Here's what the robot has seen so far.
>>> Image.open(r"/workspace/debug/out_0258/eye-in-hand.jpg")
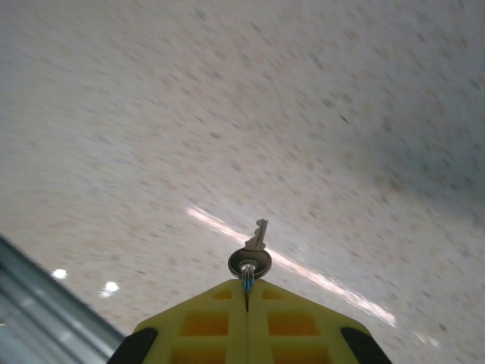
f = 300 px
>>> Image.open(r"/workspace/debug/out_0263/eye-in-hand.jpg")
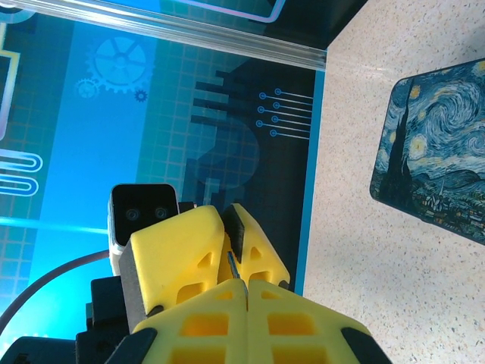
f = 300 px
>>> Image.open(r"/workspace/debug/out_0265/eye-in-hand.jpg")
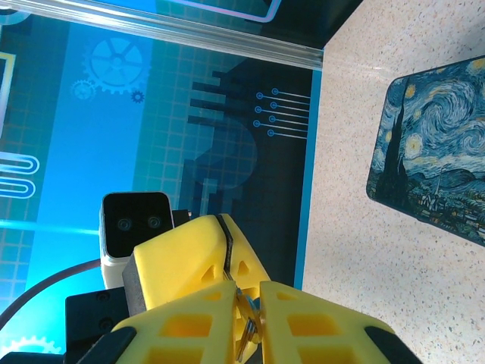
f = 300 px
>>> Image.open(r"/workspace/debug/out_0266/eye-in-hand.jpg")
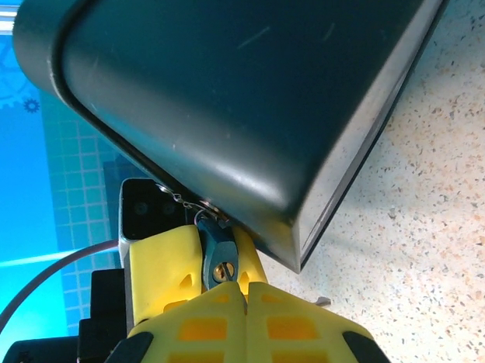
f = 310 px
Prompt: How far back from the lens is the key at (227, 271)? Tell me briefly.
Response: Approximately 11.3 centimetres.

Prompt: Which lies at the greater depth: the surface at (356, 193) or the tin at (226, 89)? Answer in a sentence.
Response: I'd go with the surface at (356, 193).

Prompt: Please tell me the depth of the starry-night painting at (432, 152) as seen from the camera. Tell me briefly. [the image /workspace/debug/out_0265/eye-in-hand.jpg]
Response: 24.4 centimetres.

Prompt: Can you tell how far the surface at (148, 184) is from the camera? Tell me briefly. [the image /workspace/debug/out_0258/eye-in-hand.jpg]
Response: Close to 21.7 centimetres.

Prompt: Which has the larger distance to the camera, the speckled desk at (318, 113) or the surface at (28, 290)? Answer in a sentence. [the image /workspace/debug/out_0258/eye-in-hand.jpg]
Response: The surface at (28, 290) is more distant.

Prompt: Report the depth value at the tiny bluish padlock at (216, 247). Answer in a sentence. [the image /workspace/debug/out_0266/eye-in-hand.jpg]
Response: The tiny bluish padlock at (216, 247) sits about 10.9 centimetres away.

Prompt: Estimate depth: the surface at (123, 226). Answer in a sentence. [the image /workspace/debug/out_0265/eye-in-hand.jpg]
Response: The surface at (123, 226) sits about 18.3 centimetres away.

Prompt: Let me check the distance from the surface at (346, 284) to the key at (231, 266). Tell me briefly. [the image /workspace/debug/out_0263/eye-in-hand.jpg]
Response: approx 43.5 centimetres

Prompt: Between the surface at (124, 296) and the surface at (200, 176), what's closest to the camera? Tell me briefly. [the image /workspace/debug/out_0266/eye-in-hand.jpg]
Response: The surface at (200, 176).

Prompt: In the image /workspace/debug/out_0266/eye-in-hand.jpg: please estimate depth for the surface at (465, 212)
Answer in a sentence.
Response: It's about 16.3 centimetres away.

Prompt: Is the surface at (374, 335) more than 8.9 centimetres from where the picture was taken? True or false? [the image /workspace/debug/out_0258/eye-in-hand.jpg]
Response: true

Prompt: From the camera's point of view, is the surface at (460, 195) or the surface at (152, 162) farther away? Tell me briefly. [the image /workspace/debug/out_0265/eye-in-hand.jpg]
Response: the surface at (152, 162)

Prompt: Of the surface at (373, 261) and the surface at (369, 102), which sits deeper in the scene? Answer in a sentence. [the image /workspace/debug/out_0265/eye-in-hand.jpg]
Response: The surface at (369, 102) is further away.

